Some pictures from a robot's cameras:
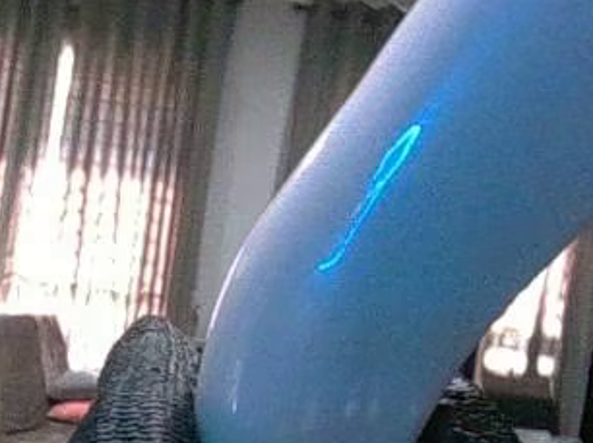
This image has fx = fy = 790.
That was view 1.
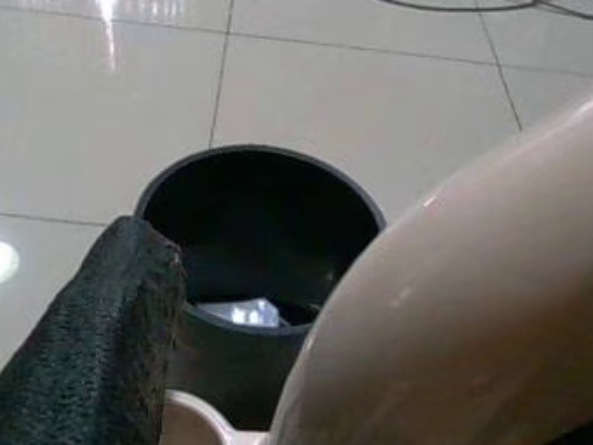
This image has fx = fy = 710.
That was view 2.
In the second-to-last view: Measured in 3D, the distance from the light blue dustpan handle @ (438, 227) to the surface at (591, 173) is 1.3 cm.
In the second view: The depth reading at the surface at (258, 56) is 126.2 cm.
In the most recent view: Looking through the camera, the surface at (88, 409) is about 6.1 cm away.
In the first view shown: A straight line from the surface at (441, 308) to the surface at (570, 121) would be 1.8 cm long.
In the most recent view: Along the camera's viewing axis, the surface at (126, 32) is 126.8 cm out.
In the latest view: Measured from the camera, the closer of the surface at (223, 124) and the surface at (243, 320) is the surface at (243, 320).
